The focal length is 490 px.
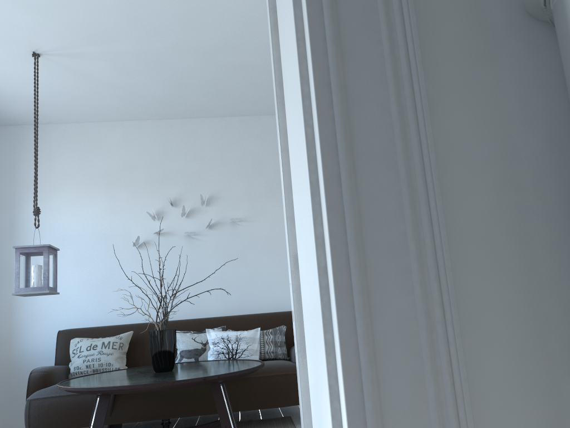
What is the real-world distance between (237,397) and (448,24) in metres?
3.19

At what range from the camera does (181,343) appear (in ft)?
13.3

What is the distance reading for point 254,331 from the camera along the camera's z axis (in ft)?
13.5

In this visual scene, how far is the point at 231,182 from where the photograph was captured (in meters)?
4.86

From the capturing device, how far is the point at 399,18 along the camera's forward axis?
2.58 ft

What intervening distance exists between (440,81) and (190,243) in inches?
160

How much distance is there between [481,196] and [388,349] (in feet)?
0.99

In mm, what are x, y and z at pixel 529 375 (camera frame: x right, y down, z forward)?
(373, 232, 753)

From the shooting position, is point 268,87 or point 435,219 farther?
point 268,87

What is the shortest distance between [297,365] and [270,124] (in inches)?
167

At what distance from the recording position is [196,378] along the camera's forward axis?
2.69 metres

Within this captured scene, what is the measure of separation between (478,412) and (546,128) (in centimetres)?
48

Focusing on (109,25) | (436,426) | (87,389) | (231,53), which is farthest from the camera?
(231,53)

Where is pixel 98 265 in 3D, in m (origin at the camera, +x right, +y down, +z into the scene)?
(-1.74, 0.40, 4.60)

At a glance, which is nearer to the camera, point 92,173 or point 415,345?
point 415,345

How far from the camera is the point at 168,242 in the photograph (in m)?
4.70

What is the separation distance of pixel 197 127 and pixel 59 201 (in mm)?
1492

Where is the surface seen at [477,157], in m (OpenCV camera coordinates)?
(0.32, -0.11, 0.81)

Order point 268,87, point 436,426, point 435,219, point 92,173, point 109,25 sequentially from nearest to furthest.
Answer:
point 436,426 → point 435,219 → point 109,25 → point 268,87 → point 92,173

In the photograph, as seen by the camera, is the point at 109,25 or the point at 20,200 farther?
the point at 20,200

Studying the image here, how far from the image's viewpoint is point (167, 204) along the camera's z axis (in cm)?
476

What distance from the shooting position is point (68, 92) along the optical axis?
4.22m

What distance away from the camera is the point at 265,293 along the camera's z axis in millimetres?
4686
